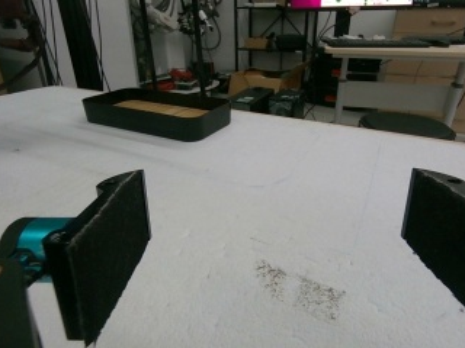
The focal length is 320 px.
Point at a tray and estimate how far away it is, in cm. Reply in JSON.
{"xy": [153, 125], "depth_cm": 38.7}
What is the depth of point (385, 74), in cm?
232.7
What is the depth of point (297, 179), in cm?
28.9
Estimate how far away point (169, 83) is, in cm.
281.9
